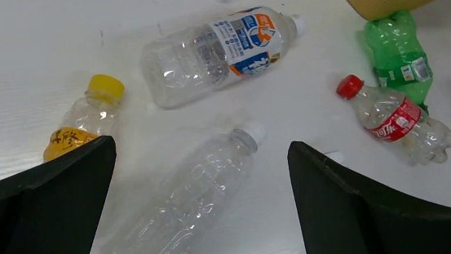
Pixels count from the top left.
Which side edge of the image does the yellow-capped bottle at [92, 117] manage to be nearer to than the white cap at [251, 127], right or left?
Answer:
Left.
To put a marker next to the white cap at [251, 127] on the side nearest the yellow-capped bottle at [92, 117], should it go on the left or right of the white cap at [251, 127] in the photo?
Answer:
Left.
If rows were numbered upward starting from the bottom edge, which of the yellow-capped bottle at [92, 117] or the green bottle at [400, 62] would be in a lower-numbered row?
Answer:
The yellow-capped bottle.
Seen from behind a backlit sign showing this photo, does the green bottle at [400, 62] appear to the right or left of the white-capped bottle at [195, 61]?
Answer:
Left.
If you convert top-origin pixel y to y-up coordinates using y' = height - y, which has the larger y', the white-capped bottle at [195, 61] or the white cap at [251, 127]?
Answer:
The white-capped bottle.
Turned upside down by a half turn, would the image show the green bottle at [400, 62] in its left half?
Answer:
Yes.
